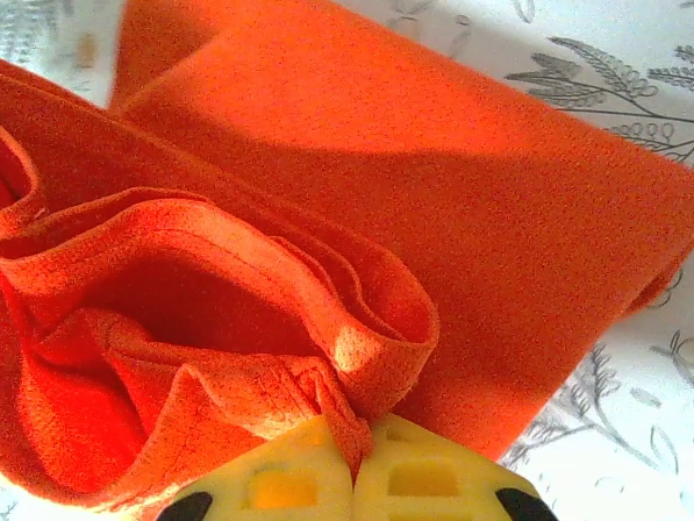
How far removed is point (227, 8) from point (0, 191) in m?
0.104

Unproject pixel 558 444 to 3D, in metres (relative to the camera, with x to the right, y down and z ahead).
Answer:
(0.059, 0.051, 0.124)

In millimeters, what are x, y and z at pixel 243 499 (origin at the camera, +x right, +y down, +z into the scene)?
(-14, 33, 62)

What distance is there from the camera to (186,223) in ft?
0.323

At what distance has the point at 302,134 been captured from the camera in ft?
0.471

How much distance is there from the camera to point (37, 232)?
0.332 ft

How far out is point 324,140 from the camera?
0.140 m

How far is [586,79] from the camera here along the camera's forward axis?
0.116 m

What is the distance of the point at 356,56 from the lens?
0.456 ft

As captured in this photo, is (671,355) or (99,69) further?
(99,69)

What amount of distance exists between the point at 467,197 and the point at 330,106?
0.170 feet

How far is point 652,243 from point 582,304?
2.0cm

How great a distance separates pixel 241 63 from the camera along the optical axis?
157 mm

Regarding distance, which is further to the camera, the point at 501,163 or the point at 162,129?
the point at 162,129

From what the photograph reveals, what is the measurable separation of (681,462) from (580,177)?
74 millimetres

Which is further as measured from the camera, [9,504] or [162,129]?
[9,504]

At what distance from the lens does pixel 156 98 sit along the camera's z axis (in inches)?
6.56

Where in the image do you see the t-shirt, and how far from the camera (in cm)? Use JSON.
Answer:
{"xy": [438, 186], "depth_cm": 12.5}
